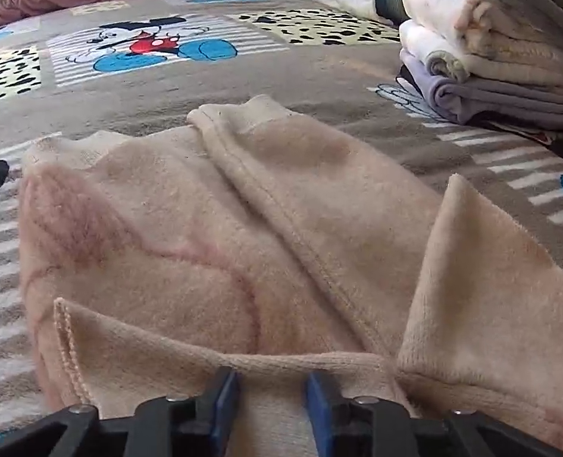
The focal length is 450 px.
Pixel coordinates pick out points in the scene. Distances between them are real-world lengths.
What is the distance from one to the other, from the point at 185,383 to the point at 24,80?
51.0cm

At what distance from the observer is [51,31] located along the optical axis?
72.4cm

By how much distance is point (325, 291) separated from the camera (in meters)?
0.191

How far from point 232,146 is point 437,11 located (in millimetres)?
293

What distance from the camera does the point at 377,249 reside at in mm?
212

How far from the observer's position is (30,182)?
0.710ft

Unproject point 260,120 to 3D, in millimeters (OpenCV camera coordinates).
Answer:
(-14, -78, 314)

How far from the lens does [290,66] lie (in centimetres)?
49.8

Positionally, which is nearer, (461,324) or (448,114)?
(461,324)

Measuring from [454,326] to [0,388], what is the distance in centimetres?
19.2

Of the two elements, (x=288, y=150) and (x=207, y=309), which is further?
(x=288, y=150)

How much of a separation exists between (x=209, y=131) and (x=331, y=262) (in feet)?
0.468

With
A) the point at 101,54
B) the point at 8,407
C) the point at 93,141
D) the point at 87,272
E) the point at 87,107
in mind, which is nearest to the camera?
the point at 8,407

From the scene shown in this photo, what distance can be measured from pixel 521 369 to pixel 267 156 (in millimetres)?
198

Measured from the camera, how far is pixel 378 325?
0.575 feet

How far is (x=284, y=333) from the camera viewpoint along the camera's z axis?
163 millimetres

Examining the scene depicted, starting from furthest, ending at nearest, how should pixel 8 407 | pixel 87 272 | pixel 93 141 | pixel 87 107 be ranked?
pixel 87 107
pixel 93 141
pixel 87 272
pixel 8 407

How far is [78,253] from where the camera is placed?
18.4cm

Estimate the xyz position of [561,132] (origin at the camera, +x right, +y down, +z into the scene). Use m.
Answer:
(0.336, -0.125, 0.451)

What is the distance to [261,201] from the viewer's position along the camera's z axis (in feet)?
0.773

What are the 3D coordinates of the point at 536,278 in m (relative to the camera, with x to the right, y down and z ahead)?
(0.125, 0.021, 0.191)

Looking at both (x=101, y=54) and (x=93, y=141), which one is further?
(x=101, y=54)

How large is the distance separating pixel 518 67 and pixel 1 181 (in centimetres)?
49.1
